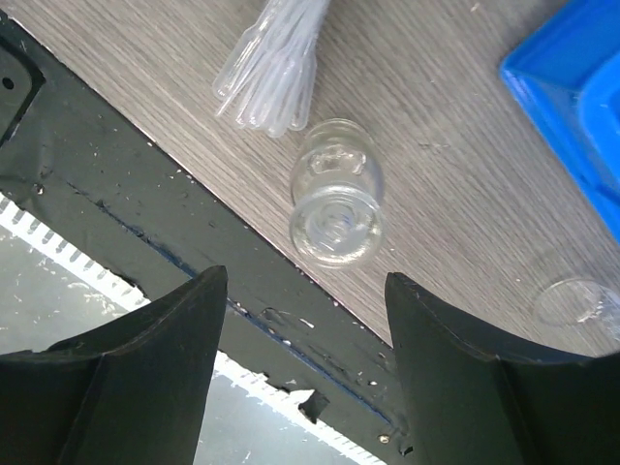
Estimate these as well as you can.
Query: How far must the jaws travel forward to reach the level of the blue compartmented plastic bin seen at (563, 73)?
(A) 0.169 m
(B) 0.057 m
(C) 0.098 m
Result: B
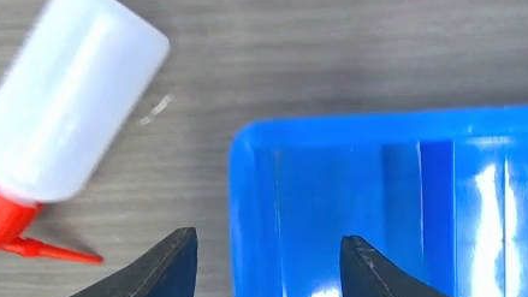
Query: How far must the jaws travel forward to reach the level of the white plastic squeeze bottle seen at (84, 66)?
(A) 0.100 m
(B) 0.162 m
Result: A
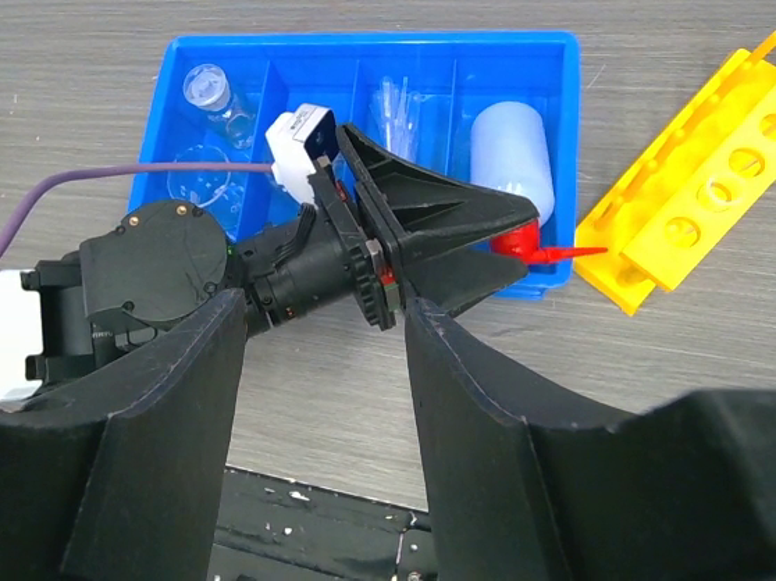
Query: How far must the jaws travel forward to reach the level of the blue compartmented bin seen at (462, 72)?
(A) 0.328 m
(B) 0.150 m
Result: A
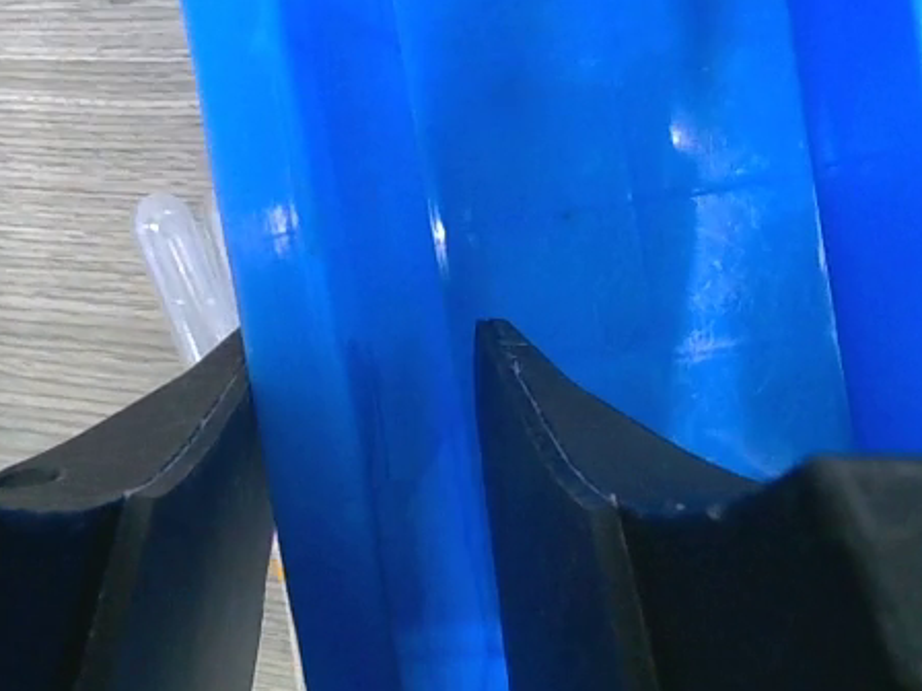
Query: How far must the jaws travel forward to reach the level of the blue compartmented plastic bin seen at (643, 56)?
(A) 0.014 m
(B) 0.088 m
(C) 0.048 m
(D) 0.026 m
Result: C
